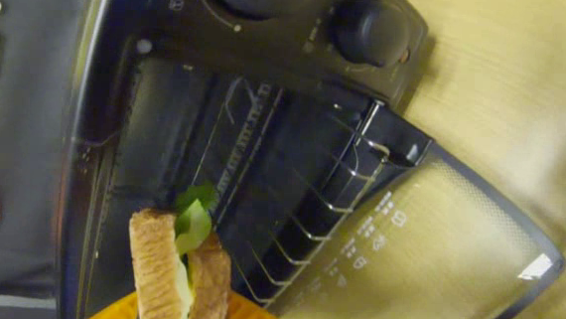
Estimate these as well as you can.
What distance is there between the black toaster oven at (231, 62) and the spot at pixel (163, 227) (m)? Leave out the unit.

0.072

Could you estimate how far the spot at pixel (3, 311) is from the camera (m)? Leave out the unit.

0.507

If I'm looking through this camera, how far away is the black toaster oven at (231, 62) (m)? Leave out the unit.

0.106

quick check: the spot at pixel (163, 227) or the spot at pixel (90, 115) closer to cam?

spot at pixel (90, 115)

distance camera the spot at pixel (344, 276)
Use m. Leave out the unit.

0.218

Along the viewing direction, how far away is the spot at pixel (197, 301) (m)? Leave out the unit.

0.097

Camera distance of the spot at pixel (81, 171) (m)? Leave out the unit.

0.096

